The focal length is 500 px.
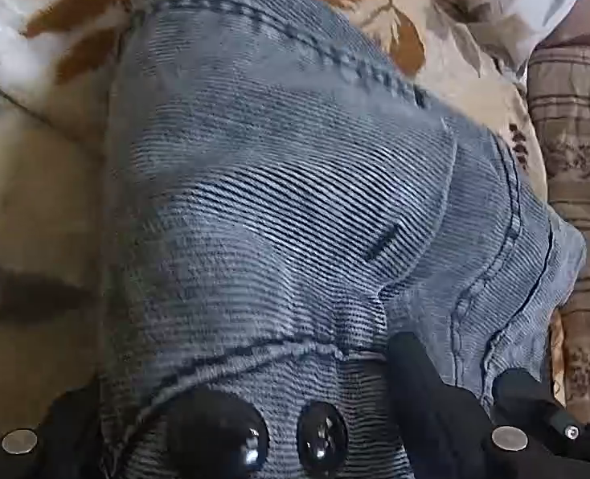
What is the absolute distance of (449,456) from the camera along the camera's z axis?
81 mm

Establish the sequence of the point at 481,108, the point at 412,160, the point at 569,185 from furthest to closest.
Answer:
the point at 569,185 > the point at 481,108 > the point at 412,160

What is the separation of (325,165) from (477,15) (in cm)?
45.9

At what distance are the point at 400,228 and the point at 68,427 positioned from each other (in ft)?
0.280

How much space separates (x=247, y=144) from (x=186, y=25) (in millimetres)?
36

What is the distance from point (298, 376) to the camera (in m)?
0.092

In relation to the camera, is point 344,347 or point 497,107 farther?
point 497,107

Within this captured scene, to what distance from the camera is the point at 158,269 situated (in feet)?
0.291

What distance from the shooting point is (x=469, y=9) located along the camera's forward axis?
1.518 feet

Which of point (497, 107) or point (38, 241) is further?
point (497, 107)

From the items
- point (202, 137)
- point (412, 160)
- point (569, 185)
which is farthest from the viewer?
point (569, 185)

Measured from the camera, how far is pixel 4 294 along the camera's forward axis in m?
0.105

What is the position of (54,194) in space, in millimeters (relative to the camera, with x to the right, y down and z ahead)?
(-62, -11, 121)

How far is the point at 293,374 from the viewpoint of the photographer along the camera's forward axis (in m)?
0.090

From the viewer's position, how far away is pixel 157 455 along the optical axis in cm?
7.7

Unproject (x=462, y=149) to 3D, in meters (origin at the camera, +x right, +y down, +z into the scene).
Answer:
(0.050, -0.026, 0.143)

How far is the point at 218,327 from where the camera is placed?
0.086 meters

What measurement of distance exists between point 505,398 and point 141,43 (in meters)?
0.164

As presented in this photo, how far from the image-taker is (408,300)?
4.97 inches

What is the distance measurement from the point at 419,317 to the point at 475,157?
53 mm

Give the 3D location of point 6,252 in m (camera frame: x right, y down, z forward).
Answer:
(-0.069, 0.004, 0.108)

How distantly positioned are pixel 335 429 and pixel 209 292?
0.116 feet

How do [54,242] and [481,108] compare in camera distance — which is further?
[481,108]
